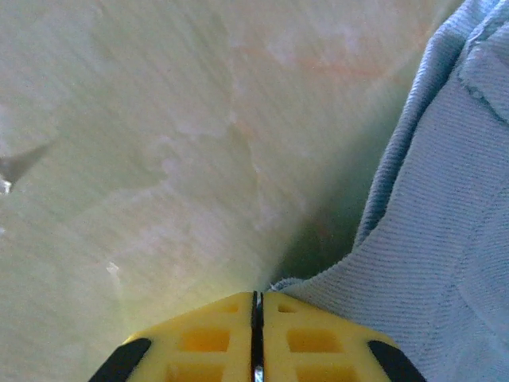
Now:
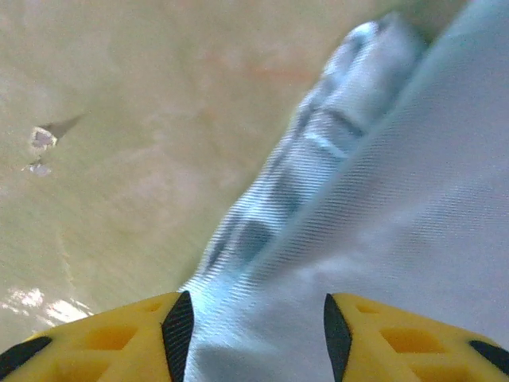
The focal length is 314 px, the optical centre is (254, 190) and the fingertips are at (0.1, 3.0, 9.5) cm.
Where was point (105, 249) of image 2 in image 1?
[96, 326]
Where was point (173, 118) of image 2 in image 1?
[192, 141]
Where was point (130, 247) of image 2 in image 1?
[132, 319]
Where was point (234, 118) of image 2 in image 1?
[280, 135]
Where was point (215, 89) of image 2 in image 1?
[252, 93]
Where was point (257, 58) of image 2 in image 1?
[312, 46]
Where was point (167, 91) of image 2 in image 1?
[183, 97]
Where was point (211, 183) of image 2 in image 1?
[243, 226]
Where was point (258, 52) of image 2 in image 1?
[314, 38]
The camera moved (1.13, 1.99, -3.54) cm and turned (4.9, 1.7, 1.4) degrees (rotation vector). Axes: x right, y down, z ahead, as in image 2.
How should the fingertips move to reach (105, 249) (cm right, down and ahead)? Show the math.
Same point in image 1: (96, 326)
Lens distortion: small
Without the rotation = (96, 326) rotated by (-4.9, -1.7, -1.4) degrees = (81, 366)
Disparity in y = 366 - 249 = 117 px
Pixels from centre = 366 - 190 = 176 px
Depth = (focal length * move down - pixels from centre * move ahead) / disparity = (314 * 1.99 - 176 * (-3.54)) / 117 = (624.86 - (-623.04)) / 117 = 1247.9 / 117 = 10.7 cm
Right of the camera = (x - centre x) * depth / focal length = (105 - 254) * 10.7 / 314 = -5.1 cm
Down from the camera = (y - centre y) * depth / focal length = (249 - 190) * 10.7 / 314 = 2.0 cm
From the fingertips = (right, down, depth) - fingertips = (-5.1, 2.0, 10.7) - (0.1, 3.0, 9.5) = (-5.2, -1.0, 1.2) cm
Would closing now pinch that exact spot? no
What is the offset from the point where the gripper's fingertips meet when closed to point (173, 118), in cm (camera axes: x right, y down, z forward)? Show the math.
Same point in image 1: (192, 141)
Lens distortion: small
Without the rotation = (192, 141) rotated by (-4.9, -1.7, -1.4) degrees = (182, 170)
Disparity in y = 170 - 118 = 52 px
Pixels from centre = 170 - 190 = -20 px
Depth = (focal length * move down - pixels from centre * move ahead) / disparity = (314 * 1.99 - (-20) * (-3.54)) / 52 = (624.86 - 70.8) / 52 = 554.06 / 52 = 10.7 cm
Right of the camera = (x - centre x) * depth / focal length = (173 - 254) * 10.7 / 314 = -2.8 cm
Down from the camera = (y - centre y) * depth / focal length = (118 - 190) * 10.7 / 314 = -2.5 cm
From the fingertips = (right, down, depth) - fingertips = (-2.8, -2.5, 10.7) - (0.1, 3.0, 9.5) = (-2.9, -5.5, 1.2) cm
Would closing now pinch that exact spot? no
